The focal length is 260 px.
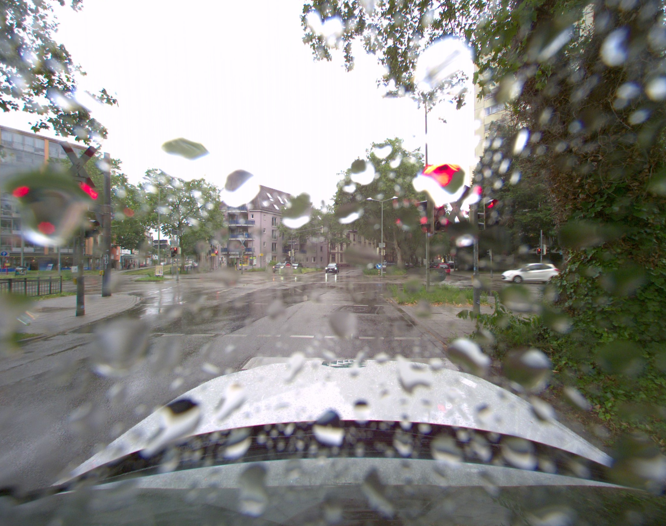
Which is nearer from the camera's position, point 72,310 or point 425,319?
point 425,319

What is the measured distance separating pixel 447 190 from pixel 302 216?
51646 mm

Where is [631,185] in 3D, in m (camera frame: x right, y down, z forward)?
(25.54, -6.57, 21.87)

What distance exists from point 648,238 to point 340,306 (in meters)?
35.6

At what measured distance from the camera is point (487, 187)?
260 inches

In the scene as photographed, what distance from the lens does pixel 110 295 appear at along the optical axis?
12885mm

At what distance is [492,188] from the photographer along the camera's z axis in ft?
21.2

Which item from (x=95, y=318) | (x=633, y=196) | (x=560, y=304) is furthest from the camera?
(x=633, y=196)

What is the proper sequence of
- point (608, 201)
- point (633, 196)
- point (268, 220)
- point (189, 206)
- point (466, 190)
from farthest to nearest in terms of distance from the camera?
point (268, 220)
point (189, 206)
point (608, 201)
point (633, 196)
point (466, 190)

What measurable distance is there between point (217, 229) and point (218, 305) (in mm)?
31638

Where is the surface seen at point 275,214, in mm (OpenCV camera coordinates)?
(-12303, -10397, 57043)

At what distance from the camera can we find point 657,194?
2174cm

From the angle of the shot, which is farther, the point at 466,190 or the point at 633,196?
the point at 633,196

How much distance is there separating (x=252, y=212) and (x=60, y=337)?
166ft

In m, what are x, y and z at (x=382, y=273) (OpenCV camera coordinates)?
(5.09, 1.09, 27.23)

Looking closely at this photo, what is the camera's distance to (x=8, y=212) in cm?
4358

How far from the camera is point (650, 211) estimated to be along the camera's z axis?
21.9 metres

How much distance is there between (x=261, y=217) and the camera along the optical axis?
54013mm

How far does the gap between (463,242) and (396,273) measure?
15.6m

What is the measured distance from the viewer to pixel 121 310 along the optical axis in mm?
8964

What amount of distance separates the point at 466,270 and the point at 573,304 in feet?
140

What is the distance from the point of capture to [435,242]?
7165 millimetres

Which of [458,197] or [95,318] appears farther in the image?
[95,318]
